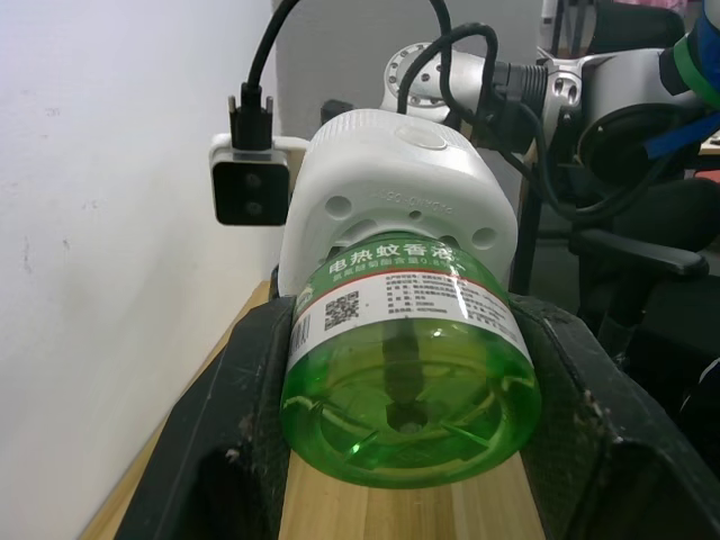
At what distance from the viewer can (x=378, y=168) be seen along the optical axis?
0.310ft

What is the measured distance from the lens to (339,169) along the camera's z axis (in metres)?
0.10

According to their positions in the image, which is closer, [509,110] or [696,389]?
[509,110]

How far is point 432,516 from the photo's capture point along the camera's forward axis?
10.86 inches

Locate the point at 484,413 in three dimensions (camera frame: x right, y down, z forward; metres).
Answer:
(0.020, 0.023, 0.071)

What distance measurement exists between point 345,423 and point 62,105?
300mm

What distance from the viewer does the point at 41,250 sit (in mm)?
255

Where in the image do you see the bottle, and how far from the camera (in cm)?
[412,359], 6.3 cm

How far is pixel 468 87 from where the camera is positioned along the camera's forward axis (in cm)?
26.9

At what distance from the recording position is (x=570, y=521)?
2.51 inches

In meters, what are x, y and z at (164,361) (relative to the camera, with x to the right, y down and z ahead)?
(-0.165, 0.079, 0.380)

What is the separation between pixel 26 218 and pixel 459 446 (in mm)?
272

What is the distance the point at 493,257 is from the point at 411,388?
51mm

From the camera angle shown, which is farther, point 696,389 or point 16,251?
point 696,389

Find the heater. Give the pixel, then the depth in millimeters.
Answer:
(395, 191), 96 millimeters

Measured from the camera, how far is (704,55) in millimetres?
227

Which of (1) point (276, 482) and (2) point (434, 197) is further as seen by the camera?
(2) point (434, 197)

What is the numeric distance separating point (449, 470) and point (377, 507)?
24.1cm

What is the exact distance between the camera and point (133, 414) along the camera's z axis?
33.7 cm
